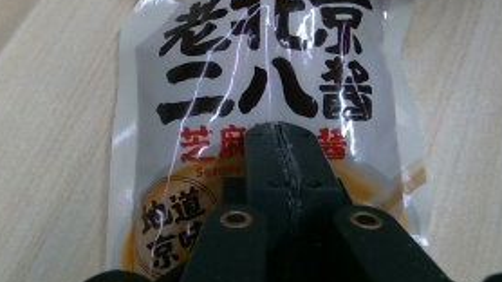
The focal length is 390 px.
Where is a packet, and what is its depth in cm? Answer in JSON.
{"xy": [262, 37], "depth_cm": 10.1}
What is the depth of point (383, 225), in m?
0.067
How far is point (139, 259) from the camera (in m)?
0.091
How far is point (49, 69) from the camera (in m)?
0.117
